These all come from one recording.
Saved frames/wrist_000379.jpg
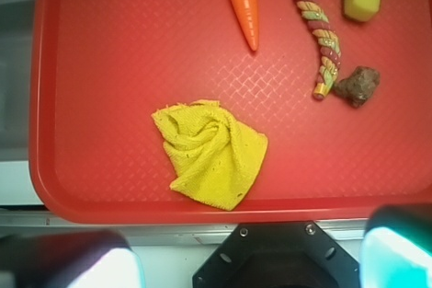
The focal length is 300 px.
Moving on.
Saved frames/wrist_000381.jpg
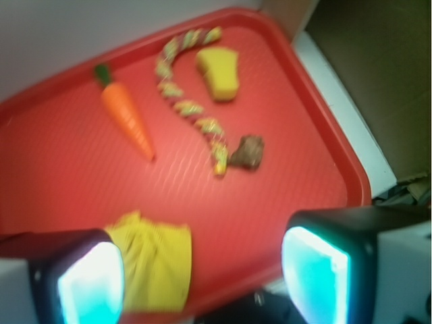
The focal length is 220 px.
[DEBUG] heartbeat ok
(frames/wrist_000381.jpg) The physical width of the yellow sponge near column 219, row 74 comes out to 3.9 cm.
